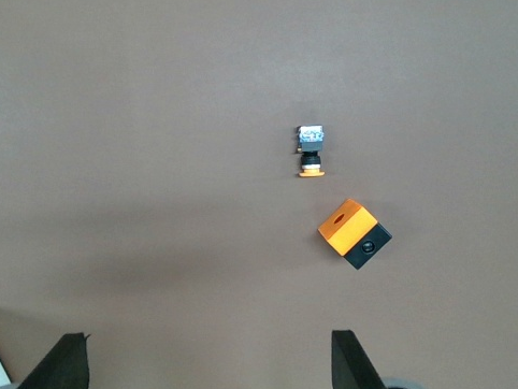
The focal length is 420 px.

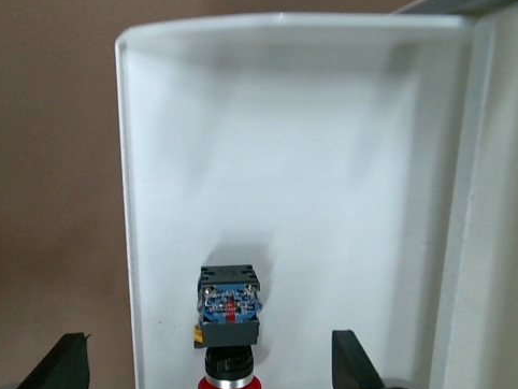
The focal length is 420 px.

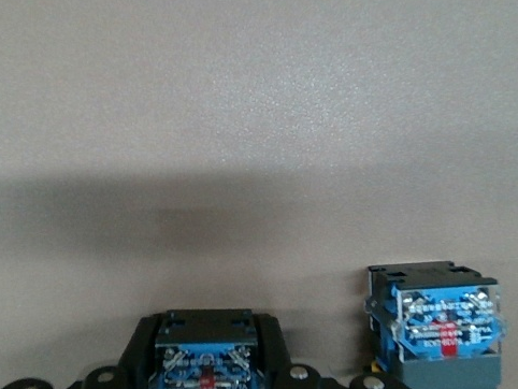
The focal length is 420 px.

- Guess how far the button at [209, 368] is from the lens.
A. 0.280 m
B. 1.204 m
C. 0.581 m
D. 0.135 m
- D.
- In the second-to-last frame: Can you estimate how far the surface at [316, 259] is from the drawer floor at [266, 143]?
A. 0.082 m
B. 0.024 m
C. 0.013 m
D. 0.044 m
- A.
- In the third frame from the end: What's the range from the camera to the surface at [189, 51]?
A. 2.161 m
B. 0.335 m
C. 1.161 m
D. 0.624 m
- D.
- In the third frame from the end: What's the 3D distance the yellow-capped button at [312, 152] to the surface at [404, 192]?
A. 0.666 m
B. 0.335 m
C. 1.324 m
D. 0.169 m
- D.
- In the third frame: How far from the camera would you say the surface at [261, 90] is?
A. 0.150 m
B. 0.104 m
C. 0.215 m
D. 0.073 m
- A.
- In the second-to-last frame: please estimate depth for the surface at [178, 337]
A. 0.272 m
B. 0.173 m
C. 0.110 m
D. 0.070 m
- A.
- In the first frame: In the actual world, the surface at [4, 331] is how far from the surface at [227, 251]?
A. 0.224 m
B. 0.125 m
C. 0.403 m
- C.
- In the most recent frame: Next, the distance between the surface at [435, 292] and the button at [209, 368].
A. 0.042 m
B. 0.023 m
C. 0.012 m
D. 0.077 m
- D.
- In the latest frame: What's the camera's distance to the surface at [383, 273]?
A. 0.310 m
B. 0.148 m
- B.
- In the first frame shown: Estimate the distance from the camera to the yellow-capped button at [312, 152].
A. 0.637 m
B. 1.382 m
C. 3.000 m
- A.
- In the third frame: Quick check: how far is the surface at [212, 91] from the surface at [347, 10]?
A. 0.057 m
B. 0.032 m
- A.
